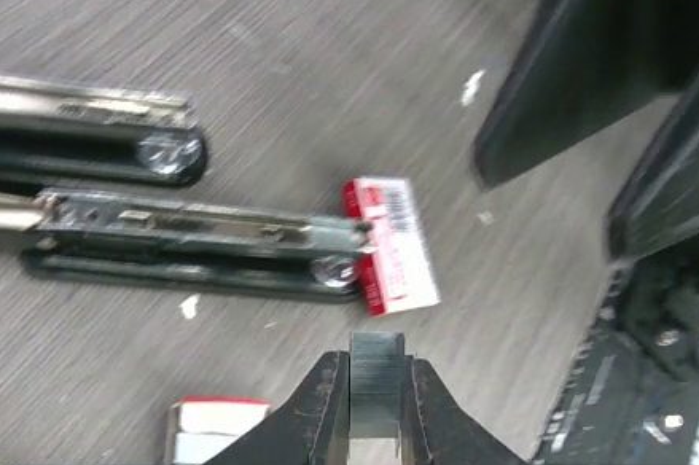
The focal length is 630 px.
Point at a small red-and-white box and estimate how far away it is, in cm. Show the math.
Pixel: (398, 281)
Opposite edges: (372, 178), (405, 309)
Span in pixels = √((405 − 372)² + (309 − 178)²) = 135 px
Real span ≈ 6.7 cm
Distance from the camera = focal length × real span / span in pixels = 630 × 6.7 / 135 = 31.3 cm
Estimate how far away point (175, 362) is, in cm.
26.8
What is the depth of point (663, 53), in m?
0.178
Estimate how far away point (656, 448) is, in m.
0.385
